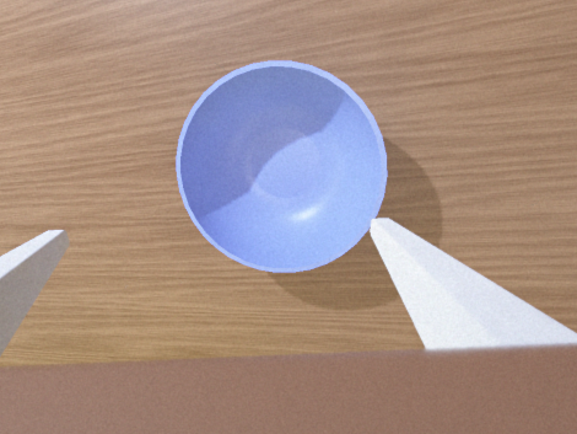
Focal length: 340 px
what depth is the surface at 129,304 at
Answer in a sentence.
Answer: The distance from the camera to the surface at 129,304 is 12.0 inches.
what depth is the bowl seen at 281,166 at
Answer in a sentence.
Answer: The camera is separated from the bowl seen at 281,166 by 9.5 inches.
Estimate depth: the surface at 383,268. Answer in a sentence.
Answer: The z-distance from the camera to the surface at 383,268 is 10.1 inches.
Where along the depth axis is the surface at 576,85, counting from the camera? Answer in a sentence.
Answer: The surface at 576,85 is at a depth of 8.2 inches.
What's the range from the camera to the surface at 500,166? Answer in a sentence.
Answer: Measured from the camera, the surface at 500,166 is 8.9 inches away.
